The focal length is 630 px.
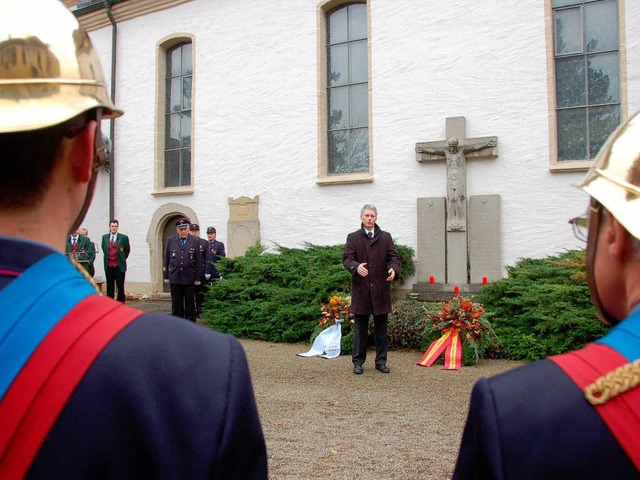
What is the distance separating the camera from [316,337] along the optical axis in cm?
938

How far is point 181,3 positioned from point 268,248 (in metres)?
6.68

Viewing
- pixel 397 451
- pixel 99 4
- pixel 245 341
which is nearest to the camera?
pixel 397 451

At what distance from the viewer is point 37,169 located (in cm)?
100

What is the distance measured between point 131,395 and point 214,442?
15 cm

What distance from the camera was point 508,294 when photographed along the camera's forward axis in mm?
9406

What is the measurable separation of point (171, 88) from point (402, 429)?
12.9 meters

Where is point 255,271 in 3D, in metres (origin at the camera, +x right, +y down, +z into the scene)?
(-1.18, 0.58, 11.44)

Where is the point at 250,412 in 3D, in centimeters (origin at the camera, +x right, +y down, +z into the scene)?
(-12, 29, 105)

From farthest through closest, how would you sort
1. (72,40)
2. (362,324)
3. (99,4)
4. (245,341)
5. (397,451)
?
(99,4), (245,341), (362,324), (397,451), (72,40)

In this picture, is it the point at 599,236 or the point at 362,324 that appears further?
the point at 362,324

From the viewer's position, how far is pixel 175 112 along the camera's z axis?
1585 centimetres

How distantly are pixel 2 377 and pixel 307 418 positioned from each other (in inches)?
189

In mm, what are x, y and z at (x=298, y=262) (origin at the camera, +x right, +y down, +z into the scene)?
(-392, 411, 11422)

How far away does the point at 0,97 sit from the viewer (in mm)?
982

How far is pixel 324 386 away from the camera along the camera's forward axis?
6.82 metres

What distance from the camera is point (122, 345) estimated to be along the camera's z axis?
3.17 ft

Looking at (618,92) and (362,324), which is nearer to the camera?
(362,324)

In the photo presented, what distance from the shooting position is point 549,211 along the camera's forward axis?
1112 centimetres

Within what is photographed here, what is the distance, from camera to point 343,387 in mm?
6715

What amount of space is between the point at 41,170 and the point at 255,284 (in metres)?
10.3

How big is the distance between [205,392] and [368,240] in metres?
6.58
